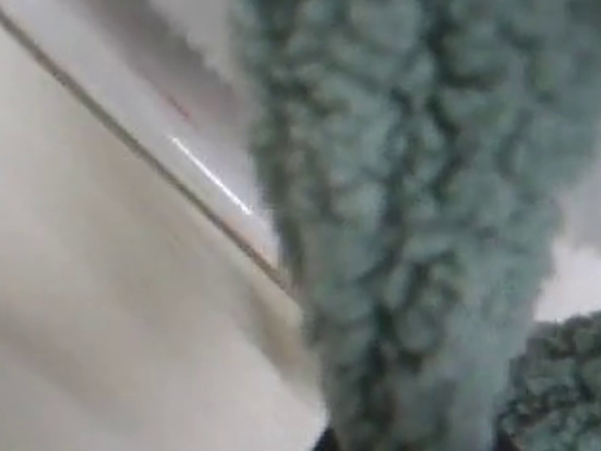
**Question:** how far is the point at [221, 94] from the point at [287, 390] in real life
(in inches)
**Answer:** 2.2 inches

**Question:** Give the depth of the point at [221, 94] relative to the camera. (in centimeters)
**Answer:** 16.4 centimeters

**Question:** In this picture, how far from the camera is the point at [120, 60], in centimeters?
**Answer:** 15.5 centimeters

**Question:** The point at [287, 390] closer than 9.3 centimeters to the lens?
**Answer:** no

